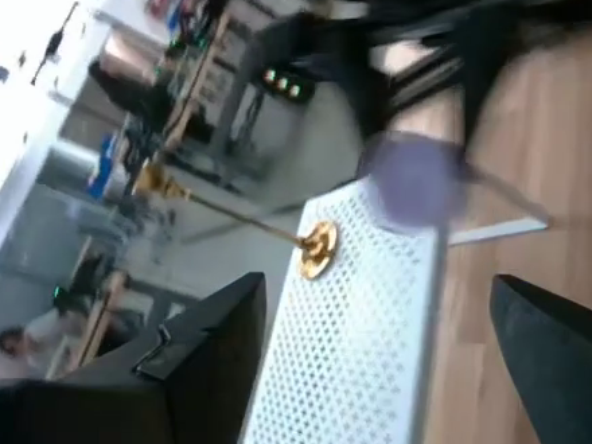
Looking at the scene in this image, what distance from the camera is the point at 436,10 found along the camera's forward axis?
0.685 ft

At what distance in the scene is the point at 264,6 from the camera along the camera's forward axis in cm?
426.1

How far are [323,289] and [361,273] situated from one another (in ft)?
0.195

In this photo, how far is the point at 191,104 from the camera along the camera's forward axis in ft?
11.830

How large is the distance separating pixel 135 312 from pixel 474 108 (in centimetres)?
333.5

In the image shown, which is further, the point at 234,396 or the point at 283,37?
the point at 283,37

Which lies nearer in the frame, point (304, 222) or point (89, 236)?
point (304, 222)

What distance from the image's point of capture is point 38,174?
4421mm

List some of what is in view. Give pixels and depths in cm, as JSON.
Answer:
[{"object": "table", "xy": [339, 343], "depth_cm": 37.8}]

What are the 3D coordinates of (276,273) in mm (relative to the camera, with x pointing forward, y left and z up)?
(3044, 125, -358)

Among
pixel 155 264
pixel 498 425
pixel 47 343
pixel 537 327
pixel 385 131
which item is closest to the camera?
pixel 537 327

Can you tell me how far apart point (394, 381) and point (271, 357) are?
0.645 feet

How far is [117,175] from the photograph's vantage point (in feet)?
15.320

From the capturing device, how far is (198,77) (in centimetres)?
369.1

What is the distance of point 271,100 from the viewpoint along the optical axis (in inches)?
162.44

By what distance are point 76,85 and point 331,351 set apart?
4.727 meters

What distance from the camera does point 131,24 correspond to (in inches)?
170.22

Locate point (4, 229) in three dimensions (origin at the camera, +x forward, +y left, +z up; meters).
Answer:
(4.244, 2.649, -0.069)
